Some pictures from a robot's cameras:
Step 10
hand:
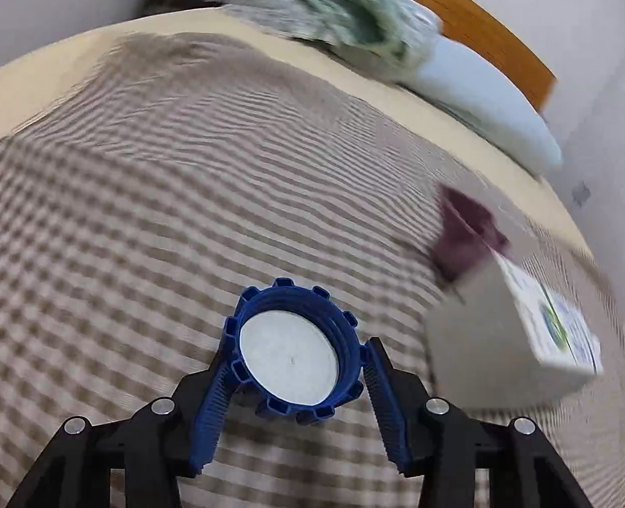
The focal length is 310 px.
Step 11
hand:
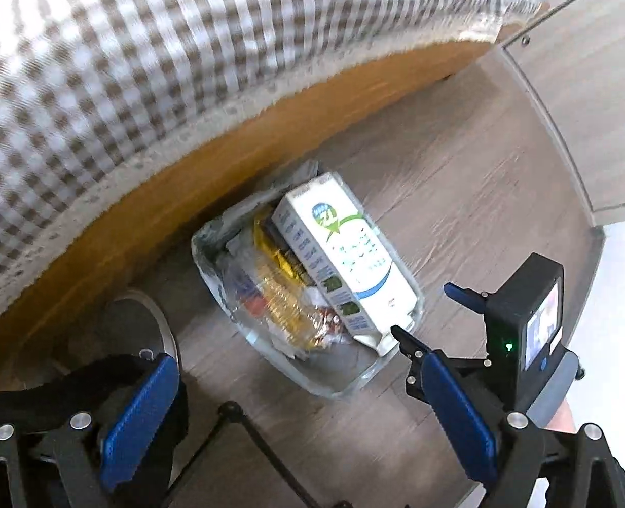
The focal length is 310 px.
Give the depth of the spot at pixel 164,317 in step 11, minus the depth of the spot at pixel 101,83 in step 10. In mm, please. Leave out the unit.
305
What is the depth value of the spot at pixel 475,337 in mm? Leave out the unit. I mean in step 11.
730
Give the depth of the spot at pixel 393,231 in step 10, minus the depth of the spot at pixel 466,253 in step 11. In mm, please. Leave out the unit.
-466
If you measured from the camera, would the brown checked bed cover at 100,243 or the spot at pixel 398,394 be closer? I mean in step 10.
spot at pixel 398,394
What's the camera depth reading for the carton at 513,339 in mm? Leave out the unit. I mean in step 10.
142
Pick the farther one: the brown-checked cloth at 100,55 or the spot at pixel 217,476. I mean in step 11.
spot at pixel 217,476
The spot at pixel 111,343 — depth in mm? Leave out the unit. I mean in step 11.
495
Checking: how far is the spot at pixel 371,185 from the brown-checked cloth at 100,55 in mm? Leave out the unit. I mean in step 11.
630
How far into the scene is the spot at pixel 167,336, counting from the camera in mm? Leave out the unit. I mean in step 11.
533
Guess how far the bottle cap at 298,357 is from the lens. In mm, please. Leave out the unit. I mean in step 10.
122
